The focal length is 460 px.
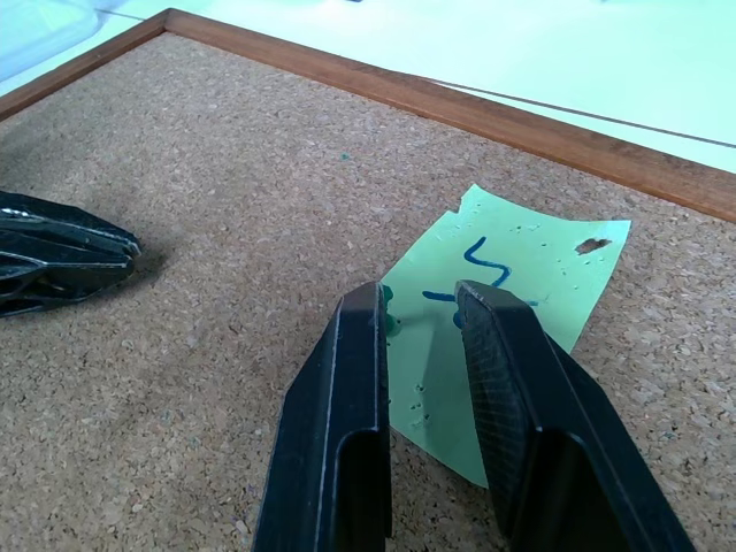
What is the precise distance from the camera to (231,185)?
0.164 metres

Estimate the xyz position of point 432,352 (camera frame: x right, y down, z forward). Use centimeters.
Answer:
(1.8, 1.9, 11.3)

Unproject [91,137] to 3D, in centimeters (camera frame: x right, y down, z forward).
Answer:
(-11.9, -6.1, 19.6)

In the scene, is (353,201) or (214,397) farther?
(353,201)

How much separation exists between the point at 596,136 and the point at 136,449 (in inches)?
6.54

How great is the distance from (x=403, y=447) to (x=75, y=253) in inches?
3.83

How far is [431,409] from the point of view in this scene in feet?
0.342

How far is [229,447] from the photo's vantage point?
105mm

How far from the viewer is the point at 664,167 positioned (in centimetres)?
13.8

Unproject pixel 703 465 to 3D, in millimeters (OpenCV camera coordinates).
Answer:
(70, 39, 91)

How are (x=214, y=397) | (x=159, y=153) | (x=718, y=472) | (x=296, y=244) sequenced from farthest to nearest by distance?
(x=159, y=153)
(x=296, y=244)
(x=214, y=397)
(x=718, y=472)

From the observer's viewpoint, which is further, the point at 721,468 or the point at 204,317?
the point at 204,317

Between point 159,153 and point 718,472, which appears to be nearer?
point 718,472

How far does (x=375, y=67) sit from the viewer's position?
0.194 metres

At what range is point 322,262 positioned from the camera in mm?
136

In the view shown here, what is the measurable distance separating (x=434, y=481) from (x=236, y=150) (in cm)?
14.0

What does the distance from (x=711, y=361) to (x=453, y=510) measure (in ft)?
0.227

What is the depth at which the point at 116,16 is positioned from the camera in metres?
0.284

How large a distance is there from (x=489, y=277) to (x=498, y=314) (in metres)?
0.047

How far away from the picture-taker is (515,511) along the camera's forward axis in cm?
6.6

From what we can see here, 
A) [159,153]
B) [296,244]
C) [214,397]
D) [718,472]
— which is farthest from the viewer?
[159,153]

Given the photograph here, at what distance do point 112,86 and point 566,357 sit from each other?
24.3cm

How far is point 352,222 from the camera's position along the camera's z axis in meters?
0.145
